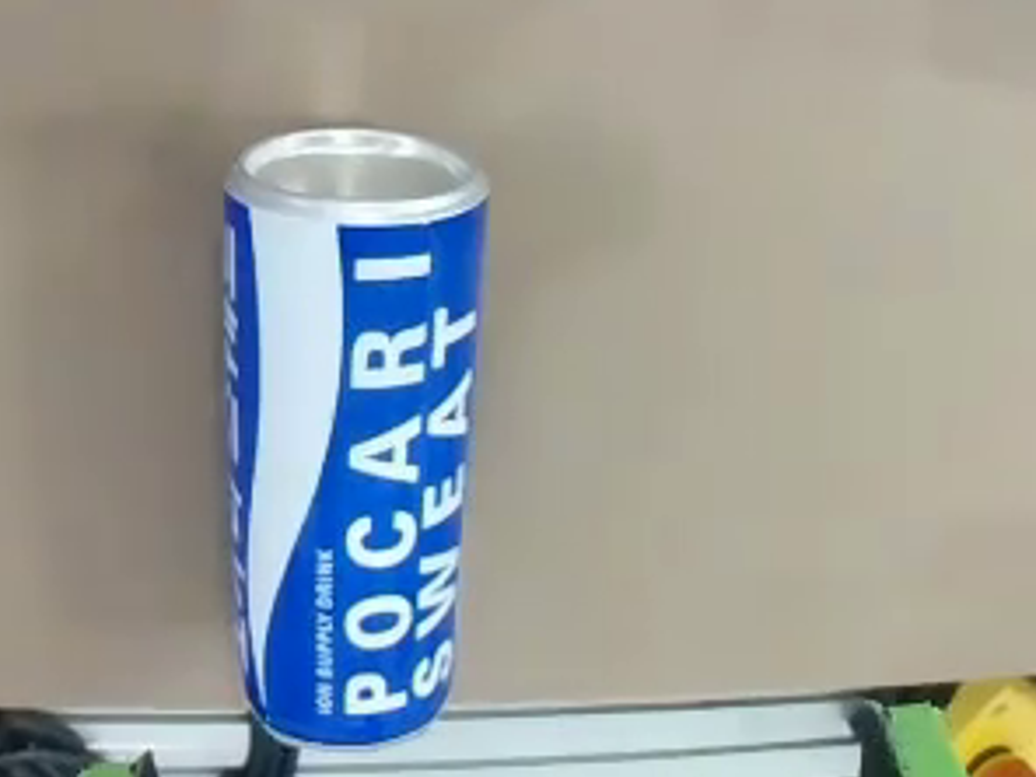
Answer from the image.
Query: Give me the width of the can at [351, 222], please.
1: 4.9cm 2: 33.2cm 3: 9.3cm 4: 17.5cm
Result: 1
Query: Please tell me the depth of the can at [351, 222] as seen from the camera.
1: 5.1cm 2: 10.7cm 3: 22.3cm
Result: 3
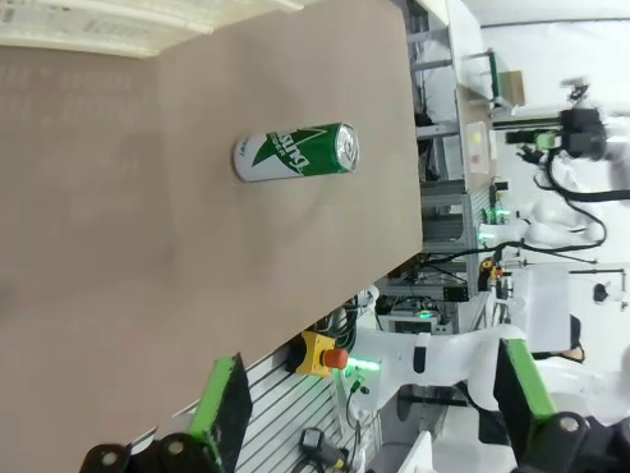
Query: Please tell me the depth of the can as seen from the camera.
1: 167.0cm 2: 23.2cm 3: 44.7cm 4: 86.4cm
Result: 3
